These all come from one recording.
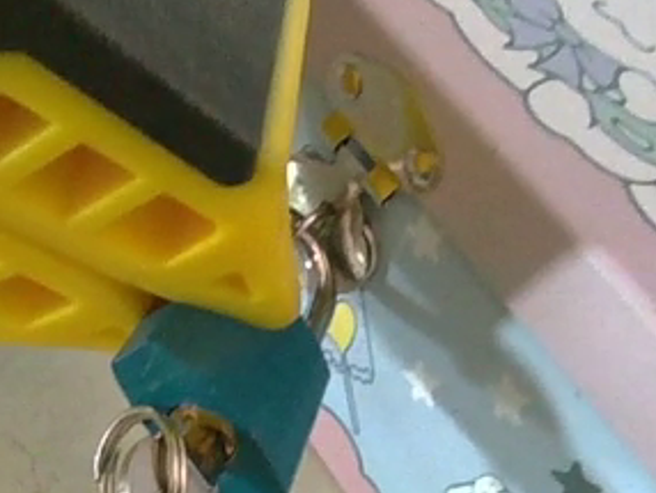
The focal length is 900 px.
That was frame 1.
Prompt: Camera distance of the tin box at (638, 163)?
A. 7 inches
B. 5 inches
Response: B

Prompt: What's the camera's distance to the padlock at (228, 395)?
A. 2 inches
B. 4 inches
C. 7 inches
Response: B

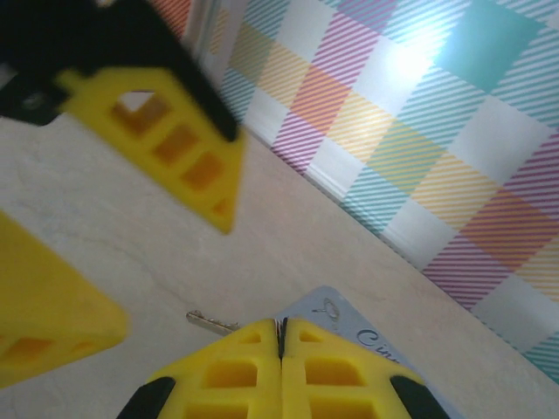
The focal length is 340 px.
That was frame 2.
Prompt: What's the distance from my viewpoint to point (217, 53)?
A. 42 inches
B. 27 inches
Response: B

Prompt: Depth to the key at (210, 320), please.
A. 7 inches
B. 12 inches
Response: B

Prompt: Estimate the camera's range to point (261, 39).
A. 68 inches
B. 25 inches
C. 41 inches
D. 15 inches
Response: B

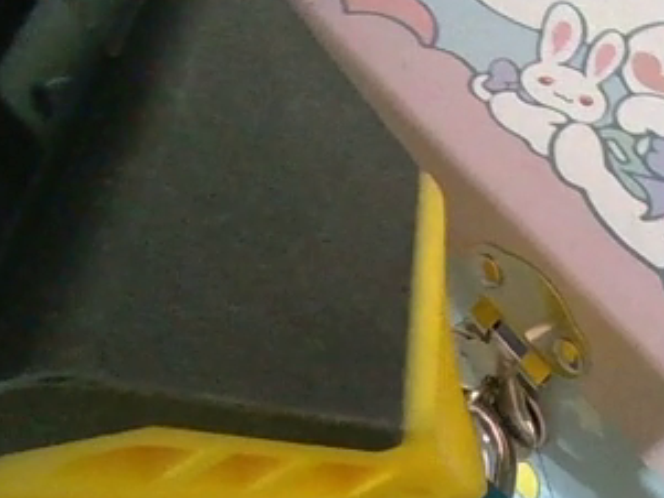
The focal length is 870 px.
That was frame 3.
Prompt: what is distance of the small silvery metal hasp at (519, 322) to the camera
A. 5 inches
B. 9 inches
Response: A

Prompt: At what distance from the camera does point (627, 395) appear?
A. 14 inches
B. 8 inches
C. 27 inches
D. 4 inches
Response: D

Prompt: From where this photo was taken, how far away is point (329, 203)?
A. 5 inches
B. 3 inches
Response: B

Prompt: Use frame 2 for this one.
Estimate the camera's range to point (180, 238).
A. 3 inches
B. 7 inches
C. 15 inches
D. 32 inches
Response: C

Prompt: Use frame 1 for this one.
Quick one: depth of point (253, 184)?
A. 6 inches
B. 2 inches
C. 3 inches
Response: C

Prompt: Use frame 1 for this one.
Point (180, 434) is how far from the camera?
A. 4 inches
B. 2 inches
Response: A

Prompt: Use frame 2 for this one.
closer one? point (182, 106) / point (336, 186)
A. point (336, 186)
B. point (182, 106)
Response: B

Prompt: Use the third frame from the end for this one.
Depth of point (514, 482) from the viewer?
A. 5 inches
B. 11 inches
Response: A

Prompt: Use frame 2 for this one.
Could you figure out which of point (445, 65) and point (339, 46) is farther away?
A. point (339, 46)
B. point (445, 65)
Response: A

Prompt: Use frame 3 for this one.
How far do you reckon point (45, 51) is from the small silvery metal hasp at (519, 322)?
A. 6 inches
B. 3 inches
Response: B

